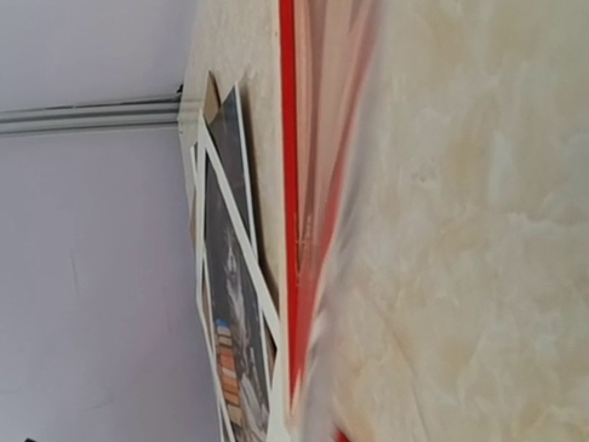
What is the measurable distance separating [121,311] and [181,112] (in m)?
0.310

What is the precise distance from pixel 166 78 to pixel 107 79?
3.50 inches

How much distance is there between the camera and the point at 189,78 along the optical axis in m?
0.808

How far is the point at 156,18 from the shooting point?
0.762m

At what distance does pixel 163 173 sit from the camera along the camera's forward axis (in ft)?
3.171

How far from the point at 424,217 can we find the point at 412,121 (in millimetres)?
38

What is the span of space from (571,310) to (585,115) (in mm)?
53

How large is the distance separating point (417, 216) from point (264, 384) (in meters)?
0.304

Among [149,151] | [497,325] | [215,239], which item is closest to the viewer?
[497,325]

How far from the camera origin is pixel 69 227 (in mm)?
900

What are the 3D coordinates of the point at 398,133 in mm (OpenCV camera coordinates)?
(43, -36, 252)

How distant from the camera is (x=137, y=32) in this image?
782mm

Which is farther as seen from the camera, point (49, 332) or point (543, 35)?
point (49, 332)

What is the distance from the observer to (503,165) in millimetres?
187

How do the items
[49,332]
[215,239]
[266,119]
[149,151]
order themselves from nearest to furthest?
[266,119], [215,239], [49,332], [149,151]

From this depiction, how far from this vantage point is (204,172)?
0.710m

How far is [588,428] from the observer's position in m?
0.157

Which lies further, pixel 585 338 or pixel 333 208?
pixel 333 208

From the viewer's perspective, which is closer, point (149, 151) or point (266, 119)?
point (266, 119)

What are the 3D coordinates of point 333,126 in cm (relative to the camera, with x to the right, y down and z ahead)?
(2.1, -4.9, 32.0)

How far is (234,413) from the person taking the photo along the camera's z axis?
0.662 m

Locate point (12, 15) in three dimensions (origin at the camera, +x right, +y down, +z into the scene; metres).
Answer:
(-0.349, -0.254, 0.699)

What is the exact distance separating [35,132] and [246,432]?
0.610 metres
